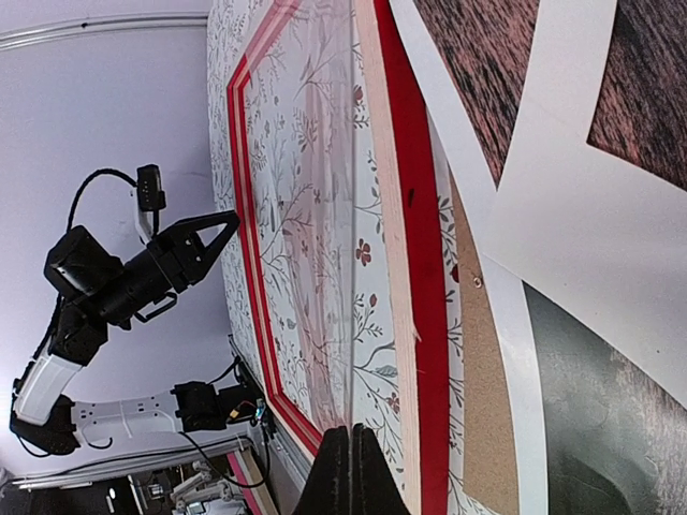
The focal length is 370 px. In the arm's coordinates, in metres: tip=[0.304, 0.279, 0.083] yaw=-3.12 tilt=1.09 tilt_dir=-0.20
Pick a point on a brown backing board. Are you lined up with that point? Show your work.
Brown backing board: pixel (490, 474)
Going straight down, the gripper lands at: (512, 367)
Gap right in the picture ≈ 0.001 m
Gap up in the picture ≈ -0.061 m
Picture right, in the arm's axes = (cos(yaw), sin(yaw)) = (cos(-3.12), sin(-3.12)) = (-1.000, -0.022)
Picture up, in the arm's axes = (-sin(yaw), cos(yaw)) = (0.022, -1.000)
Move = gap right * picture right + gap up * picture up = 0.001 * (-1.000, -0.022) + (-0.061) * (0.022, -1.000) = (-0.002, 0.061) m
Goal = tip + move = (0.304, 0.279) + (-0.002, 0.061) = (0.302, 0.340) m
Distance to move = sqrt((-0.002)^2 + 0.061^2) = 0.061 m
Lined up (within 0.02 m)? 0.061 >= 0.02, so no
